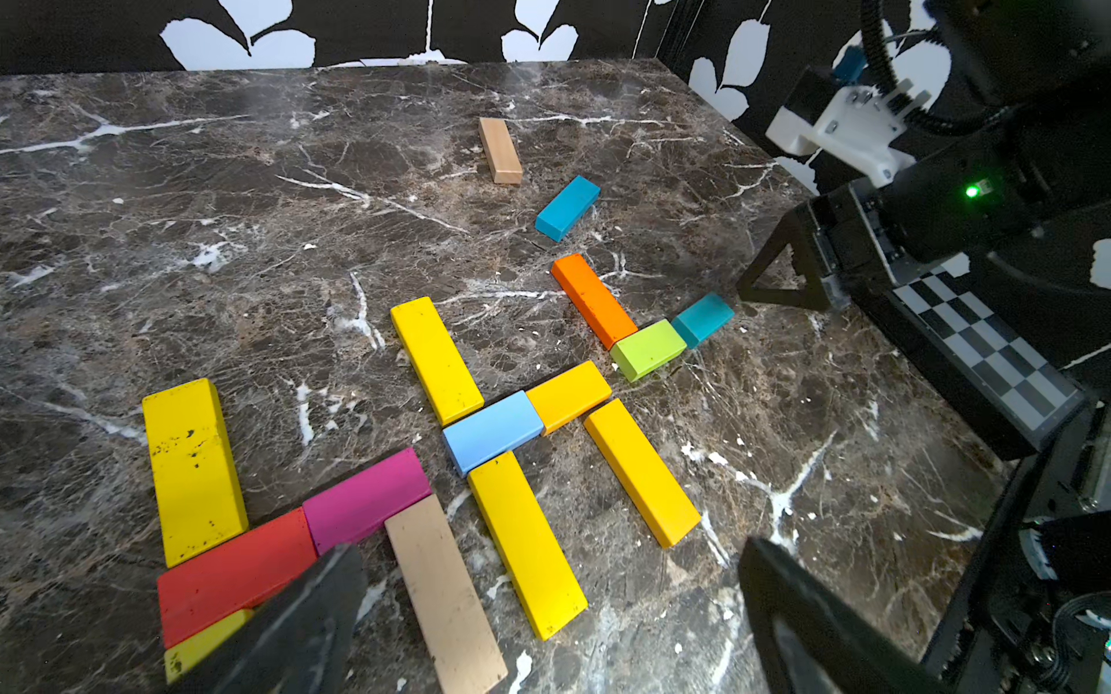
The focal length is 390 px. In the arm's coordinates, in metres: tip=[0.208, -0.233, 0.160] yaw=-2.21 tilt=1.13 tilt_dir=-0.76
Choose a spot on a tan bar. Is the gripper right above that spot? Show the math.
Tan bar: at (445, 594)
Spot straight below the gripper: (482, 605)
Gap right in the image ≈ -0.019 m
Gap up in the image ≈ 0.004 m
Image right, in the arm's axes = (cos(yaw), sin(yaw)) = (cos(-2.21), sin(-2.21)) = (-0.597, -0.803)
Image up, in the arm's axes = (-sin(yaw), cos(yaw)) = (0.803, -0.597)
Move = gap right · image right + gap up · image up = -0.019 · (-0.597, -0.803) + 0.004 · (0.803, -0.597) = (0.015, 0.013) m
New position = tip + move = (0.208, -0.233) + (0.015, 0.013) = (0.223, -0.220) m
Distance to move = √(0.015² + 0.013²) = 0.01985 m
Lined up (within 0.02 m)? 0.01985 < 0.02, so yes
